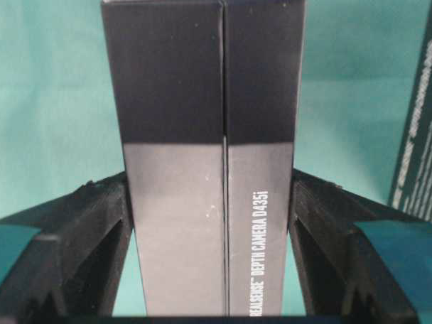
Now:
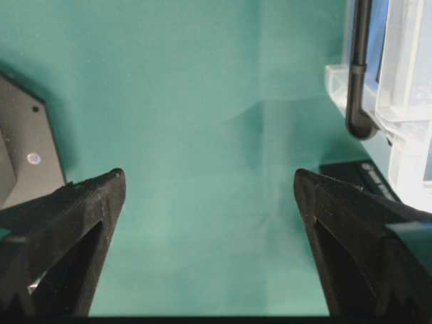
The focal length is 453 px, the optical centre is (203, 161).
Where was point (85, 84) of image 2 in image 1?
out of view
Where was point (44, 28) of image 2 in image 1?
out of view
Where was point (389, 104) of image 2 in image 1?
out of view
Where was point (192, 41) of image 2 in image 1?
out of view
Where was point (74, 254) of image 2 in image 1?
on the gripper
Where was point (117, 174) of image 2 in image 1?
on the gripper
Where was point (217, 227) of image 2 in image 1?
out of view
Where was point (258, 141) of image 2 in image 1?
out of view
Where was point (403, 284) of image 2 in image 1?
on the gripper
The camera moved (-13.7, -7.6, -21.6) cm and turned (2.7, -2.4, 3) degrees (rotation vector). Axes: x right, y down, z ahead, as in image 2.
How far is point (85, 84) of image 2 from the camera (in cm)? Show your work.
Match in image 1: out of view, so can't triangulate
Depth ≈ 38.0 cm
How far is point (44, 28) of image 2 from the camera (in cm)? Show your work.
Match in image 1: out of view, so can't triangulate
Depth ≈ 35.7 cm
